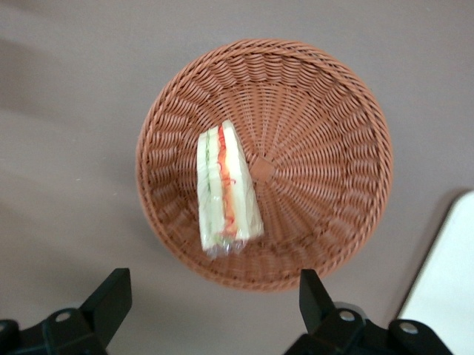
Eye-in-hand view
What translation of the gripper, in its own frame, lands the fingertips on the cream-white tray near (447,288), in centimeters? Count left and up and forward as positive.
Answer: -31.0, -13.9, 22.1
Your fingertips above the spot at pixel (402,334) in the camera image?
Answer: yes
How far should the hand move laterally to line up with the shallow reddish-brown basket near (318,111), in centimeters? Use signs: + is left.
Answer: -11.1
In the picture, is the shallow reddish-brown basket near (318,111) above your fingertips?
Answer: yes
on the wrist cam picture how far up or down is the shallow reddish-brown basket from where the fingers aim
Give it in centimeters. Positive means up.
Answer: 10.5
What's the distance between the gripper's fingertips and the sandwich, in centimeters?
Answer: 13.2
